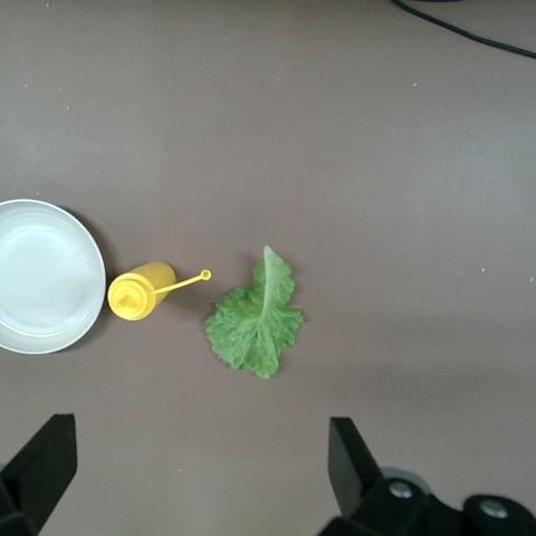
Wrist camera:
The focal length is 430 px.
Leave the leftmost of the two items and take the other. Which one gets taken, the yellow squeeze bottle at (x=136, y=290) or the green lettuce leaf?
The green lettuce leaf
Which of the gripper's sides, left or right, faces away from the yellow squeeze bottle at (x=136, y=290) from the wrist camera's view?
Right
